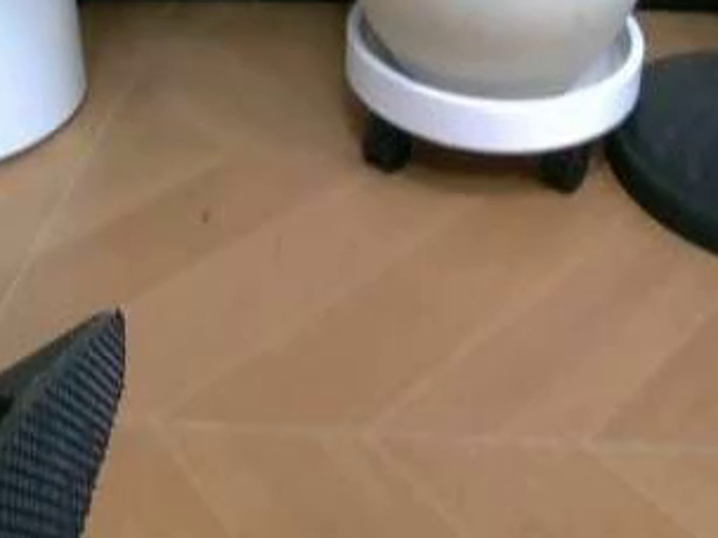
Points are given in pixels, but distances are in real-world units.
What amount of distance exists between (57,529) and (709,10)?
1471 mm

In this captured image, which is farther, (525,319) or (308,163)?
(308,163)

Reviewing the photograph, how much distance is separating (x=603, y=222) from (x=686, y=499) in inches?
13.20

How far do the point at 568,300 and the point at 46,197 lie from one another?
0.643 meters

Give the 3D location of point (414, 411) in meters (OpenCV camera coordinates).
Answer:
(0.054, 0.102, 0.723)

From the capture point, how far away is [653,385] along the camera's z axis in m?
0.744

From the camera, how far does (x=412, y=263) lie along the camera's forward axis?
87.8 centimetres

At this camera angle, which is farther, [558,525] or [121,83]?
[121,83]

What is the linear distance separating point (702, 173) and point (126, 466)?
69.5cm

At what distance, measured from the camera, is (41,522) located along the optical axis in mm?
86

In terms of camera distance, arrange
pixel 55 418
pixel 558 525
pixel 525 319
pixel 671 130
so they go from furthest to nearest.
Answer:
pixel 671 130, pixel 525 319, pixel 558 525, pixel 55 418

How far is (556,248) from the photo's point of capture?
0.896 meters

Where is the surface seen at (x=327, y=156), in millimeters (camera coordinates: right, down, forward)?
(-41, -111, 1034)

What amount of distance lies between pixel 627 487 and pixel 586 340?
0.506 feet

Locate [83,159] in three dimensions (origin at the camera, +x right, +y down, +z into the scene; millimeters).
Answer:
(-364, -108, 1033)

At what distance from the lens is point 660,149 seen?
3.130 ft

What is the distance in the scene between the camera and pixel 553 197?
0.967 m

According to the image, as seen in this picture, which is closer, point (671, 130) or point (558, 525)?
point (558, 525)

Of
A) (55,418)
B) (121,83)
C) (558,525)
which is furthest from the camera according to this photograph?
(121,83)

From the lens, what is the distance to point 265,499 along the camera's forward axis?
25.92 inches

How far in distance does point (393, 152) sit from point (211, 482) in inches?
17.58

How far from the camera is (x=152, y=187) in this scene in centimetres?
98.4

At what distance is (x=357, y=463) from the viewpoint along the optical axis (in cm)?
68.2
